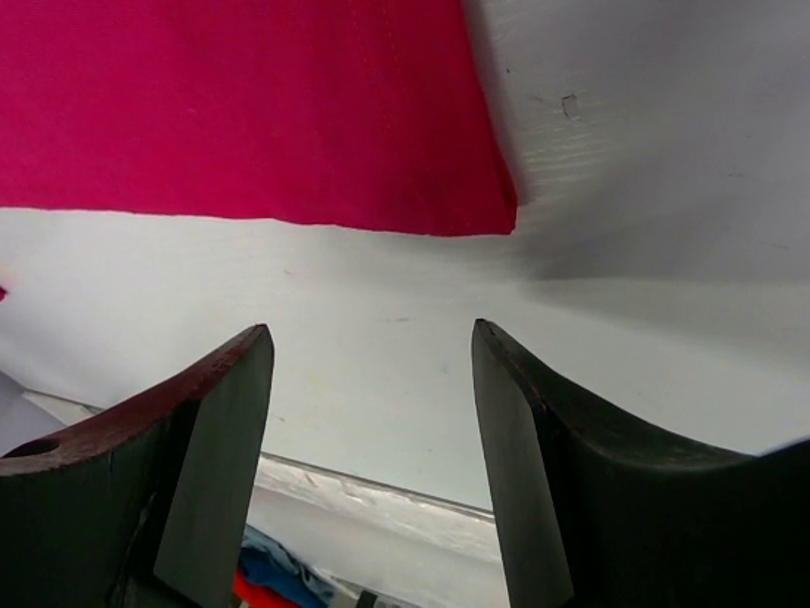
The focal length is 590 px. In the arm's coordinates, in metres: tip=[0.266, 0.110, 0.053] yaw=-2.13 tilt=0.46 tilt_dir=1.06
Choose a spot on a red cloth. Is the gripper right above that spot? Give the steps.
Red cloth: at (220, 58)
Spot straight below the gripper: (418, 254)
Gap right in the picture ~ -0.049 m
Gap up in the picture ~ 0.052 m
Picture right, in the arm's axes = (cos(yaw), sin(yaw)) = (cos(-2.13), sin(-2.13)) = (-0.531, -0.848)
Picture up, in the arm's axes = (-sin(yaw), cos(yaw)) = (0.848, -0.531)
Move = gap right * picture right + gap up * picture up = -0.049 * (-0.531, -0.848) + 0.052 * (0.848, -0.531) = (0.070, 0.014) m
Goal = tip + move = (0.266, 0.110) + (0.070, 0.014) = (0.336, 0.124) m
Length of the move = sqrt(0.070**2 + 0.014**2) = 0.071 m
Lined up (within 0.02 m)? 0.071 >= 0.02, so no
